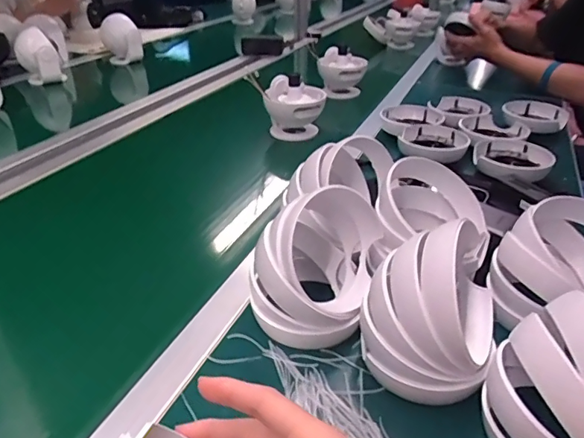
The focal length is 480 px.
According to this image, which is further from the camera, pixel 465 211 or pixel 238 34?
pixel 238 34

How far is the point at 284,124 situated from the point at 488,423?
68.7 cm

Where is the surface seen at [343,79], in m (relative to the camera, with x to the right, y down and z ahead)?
(0.124, -0.334, 1.158)

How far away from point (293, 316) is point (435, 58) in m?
1.329

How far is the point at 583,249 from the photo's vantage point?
512mm

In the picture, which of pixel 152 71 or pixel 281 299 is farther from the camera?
pixel 152 71

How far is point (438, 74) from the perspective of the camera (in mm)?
1630

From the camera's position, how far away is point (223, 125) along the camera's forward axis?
90.4 centimetres

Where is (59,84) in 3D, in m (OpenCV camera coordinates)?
(-0.621, -0.360, 1.298)

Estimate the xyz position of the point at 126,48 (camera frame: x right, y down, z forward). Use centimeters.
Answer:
(-50.1, -51.4, 146.4)

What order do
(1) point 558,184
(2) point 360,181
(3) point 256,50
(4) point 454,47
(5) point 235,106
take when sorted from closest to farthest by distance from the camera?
(2) point 360,181
(1) point 558,184
(5) point 235,106
(4) point 454,47
(3) point 256,50

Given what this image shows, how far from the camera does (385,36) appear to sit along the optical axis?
171.9 cm

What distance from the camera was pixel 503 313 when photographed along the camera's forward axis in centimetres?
47.4

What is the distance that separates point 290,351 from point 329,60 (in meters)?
0.907

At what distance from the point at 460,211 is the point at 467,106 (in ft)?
1.855

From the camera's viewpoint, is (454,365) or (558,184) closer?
(454,365)

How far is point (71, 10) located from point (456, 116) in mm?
1505

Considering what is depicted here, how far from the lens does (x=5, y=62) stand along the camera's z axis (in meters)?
1.426

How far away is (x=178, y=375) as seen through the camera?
1.412ft

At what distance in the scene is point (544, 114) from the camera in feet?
3.267

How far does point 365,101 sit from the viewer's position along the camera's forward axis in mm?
1354

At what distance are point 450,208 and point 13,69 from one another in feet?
4.561

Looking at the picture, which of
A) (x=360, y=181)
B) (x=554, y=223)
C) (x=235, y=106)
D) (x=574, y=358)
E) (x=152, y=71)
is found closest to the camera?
(x=574, y=358)
